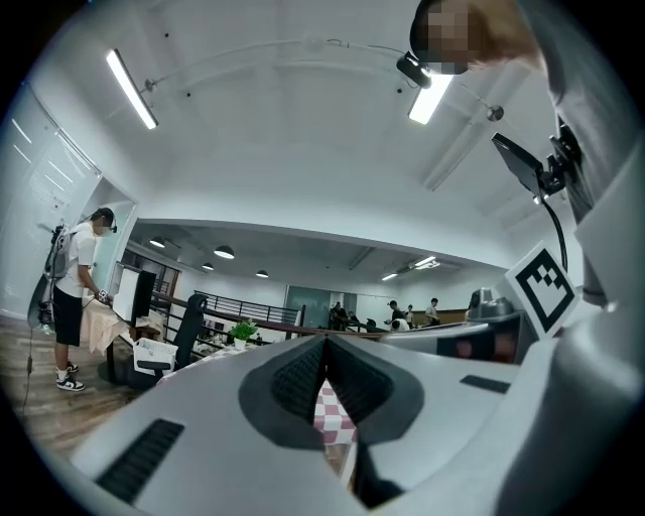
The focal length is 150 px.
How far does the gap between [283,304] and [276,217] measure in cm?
525.9

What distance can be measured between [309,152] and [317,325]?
612.3 cm

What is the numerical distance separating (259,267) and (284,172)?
5.123m

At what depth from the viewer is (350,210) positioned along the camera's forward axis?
206.9cm

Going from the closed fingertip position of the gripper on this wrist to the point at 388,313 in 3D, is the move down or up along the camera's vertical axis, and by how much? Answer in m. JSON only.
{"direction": "down", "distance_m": 2.314}

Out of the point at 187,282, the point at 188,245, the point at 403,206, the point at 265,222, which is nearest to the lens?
the point at 265,222

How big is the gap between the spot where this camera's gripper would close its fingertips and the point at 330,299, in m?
6.741

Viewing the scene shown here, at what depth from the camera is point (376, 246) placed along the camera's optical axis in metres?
2.078

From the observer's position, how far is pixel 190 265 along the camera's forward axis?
5000 millimetres

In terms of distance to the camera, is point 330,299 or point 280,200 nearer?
point 280,200

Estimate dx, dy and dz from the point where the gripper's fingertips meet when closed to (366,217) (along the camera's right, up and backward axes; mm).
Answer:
(583, 637, -1943)

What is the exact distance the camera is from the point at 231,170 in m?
2.179

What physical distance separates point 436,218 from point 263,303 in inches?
265.06

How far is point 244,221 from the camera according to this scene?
1.879 metres

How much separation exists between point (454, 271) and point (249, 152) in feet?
22.205

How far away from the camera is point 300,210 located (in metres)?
2.002

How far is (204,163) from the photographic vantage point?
2224 mm

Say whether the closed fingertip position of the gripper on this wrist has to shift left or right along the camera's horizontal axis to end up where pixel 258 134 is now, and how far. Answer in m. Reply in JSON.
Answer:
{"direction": "left", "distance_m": 1.157}

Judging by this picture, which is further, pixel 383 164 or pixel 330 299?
pixel 330 299

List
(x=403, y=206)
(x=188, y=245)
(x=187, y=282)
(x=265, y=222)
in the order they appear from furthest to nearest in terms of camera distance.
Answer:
(x=187, y=282)
(x=188, y=245)
(x=403, y=206)
(x=265, y=222)

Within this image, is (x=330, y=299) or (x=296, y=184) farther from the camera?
(x=330, y=299)

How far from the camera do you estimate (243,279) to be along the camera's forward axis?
21.291 feet

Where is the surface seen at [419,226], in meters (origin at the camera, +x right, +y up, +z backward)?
(1.473, 0.501, -2.098)

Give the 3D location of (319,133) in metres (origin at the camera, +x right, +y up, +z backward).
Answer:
(-0.068, 2.020, -2.044)

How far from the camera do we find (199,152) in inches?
88.54

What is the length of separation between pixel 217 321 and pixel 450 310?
9.685m

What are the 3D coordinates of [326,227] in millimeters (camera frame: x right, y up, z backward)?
(23, 408, -1941)
